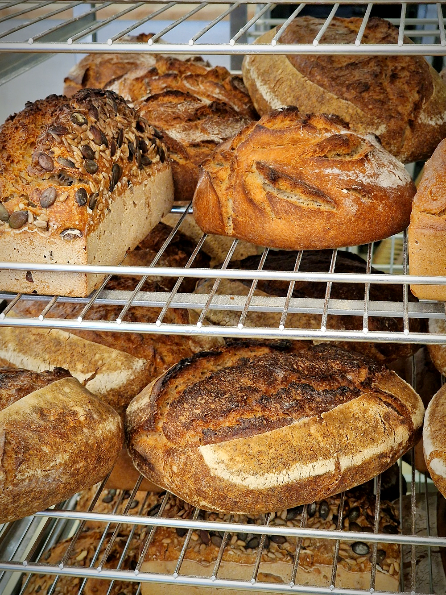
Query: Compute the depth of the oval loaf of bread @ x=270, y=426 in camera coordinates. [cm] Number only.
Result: 79.3
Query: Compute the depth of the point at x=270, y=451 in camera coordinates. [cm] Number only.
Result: 78.4
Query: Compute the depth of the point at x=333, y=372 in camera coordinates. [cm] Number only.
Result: 84.2
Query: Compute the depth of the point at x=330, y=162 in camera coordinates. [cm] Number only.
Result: 83.4
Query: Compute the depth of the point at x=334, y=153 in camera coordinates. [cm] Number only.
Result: 84.5
